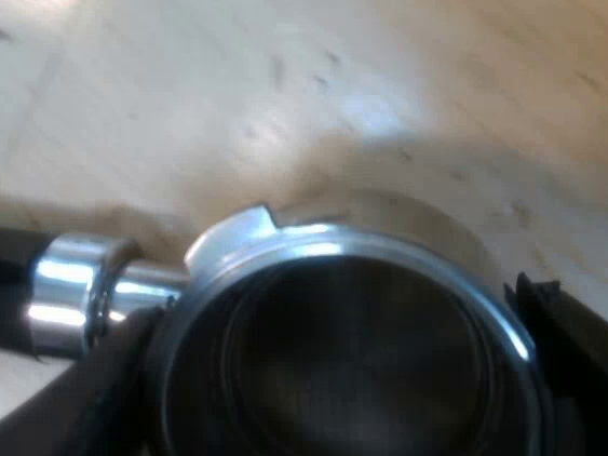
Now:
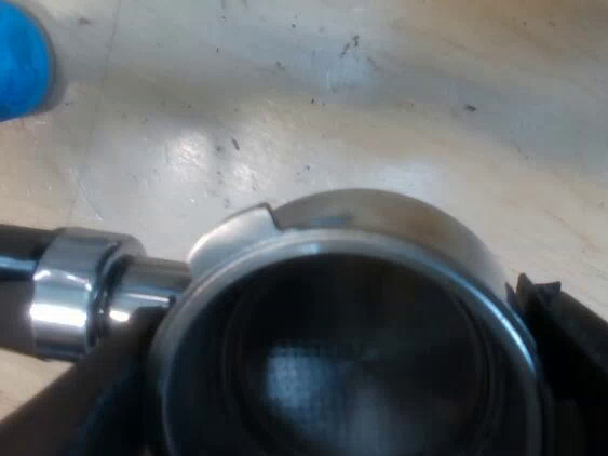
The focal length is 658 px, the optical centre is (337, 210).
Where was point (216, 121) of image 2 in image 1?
hidden
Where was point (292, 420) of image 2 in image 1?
moved
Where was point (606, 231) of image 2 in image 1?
out of view
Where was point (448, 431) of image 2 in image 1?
moved
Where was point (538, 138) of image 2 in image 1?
out of view
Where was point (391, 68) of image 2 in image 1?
[567, 276]
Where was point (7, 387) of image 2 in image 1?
out of view
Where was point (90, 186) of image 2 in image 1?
out of view
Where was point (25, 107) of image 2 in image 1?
out of view
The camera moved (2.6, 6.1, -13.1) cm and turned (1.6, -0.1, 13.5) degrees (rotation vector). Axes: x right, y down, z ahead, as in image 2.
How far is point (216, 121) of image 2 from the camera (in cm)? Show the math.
Match in image 1: hidden, so can't triangulate
Estimated depth: about 27.4 cm
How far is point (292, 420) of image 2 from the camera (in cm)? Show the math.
Match in image 1: it moved, so can't triangulate
Estimated depth: about 12.6 cm
